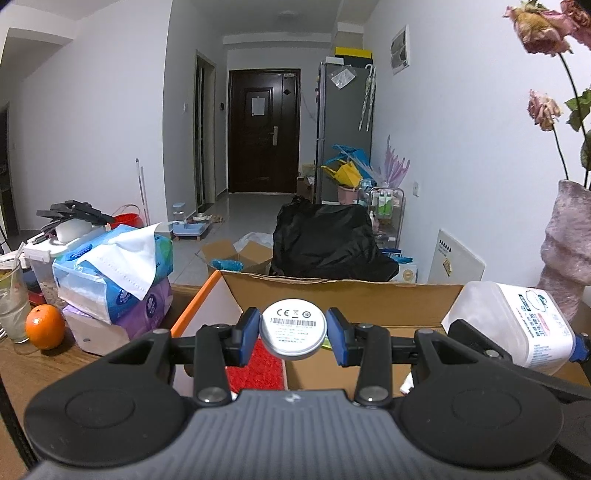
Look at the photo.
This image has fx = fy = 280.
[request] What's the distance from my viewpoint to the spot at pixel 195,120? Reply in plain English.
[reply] Along the camera's viewing axis, the spot at pixel 195,120 is 3.05 metres out.
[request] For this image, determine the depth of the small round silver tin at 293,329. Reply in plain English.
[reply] The camera is separated from the small round silver tin at 293,329 by 0.13 metres.
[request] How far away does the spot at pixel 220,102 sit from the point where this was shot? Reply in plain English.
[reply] The camera's distance to the spot at pixel 220,102 comes out to 3.76 metres.
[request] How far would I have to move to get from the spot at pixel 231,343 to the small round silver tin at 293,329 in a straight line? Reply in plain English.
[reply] The segment joining the spot at pixel 231,343 and the small round silver tin at 293,329 has a length of 0.04 metres.
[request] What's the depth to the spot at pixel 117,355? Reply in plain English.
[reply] The picture puts the spot at pixel 117,355 at a depth of 0.07 metres.
